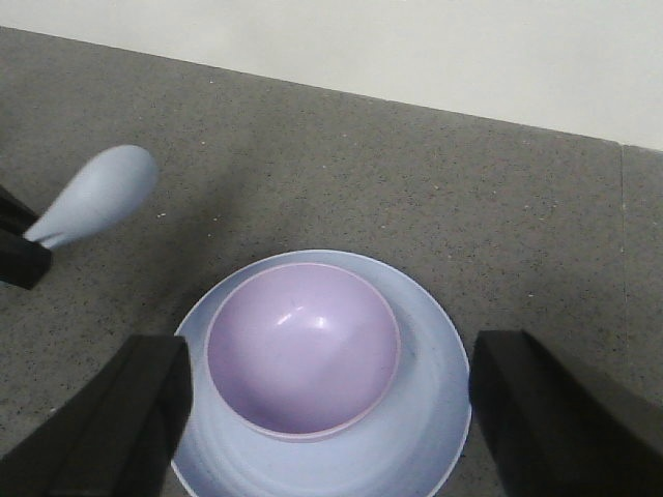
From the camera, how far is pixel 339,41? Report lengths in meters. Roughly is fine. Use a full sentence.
From where the picture was taken, pixel 339,41 is about 0.62 meters away.
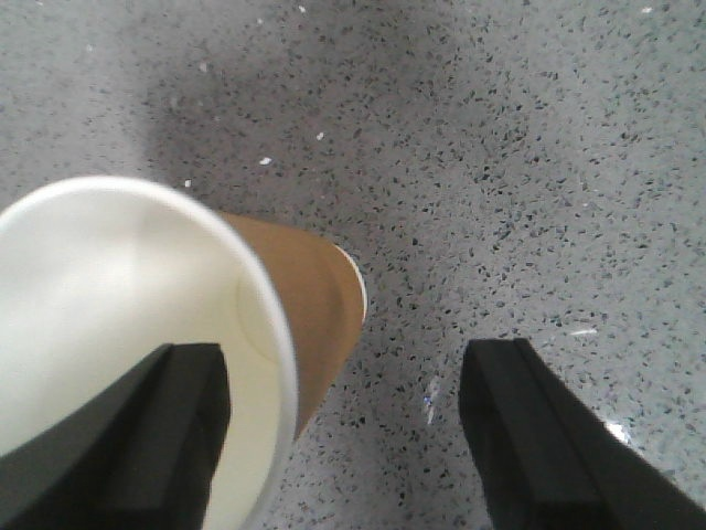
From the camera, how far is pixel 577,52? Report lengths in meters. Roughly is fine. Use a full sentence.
From where the picture was taken, pixel 577,52 is about 0.21 meters away.
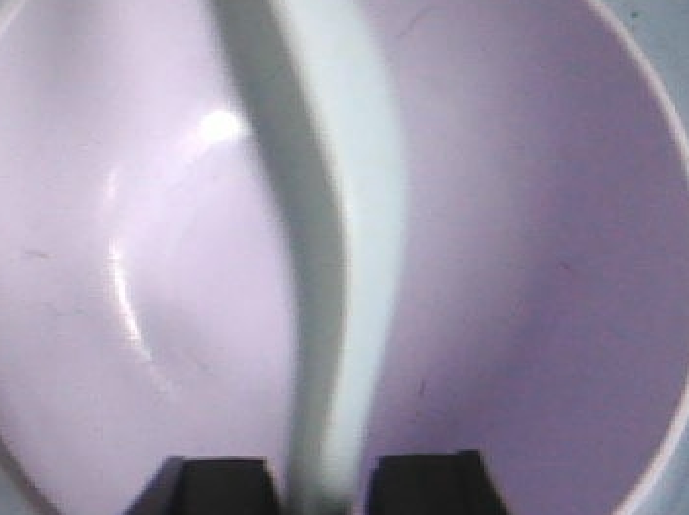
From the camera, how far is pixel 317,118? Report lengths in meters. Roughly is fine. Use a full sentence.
From where the picture was taken, pixel 317,118 is about 0.11 meters away.
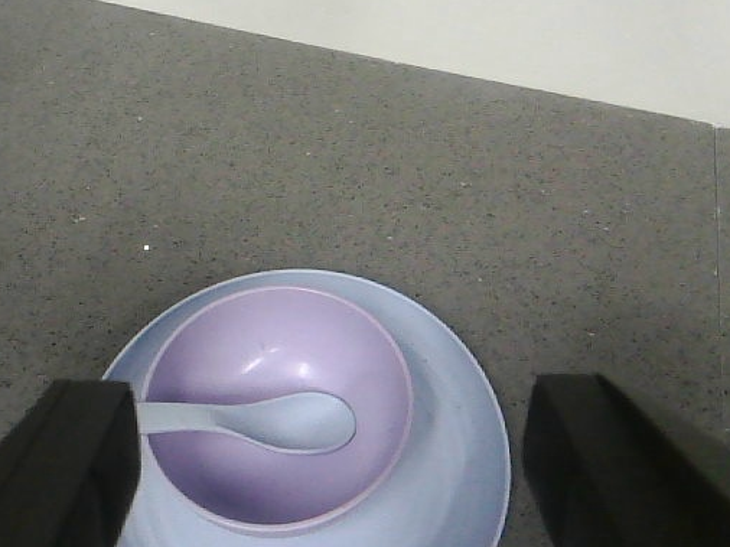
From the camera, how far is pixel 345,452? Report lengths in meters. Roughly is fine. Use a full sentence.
From where the picture was taken, pixel 345,452 is about 0.38 meters away.
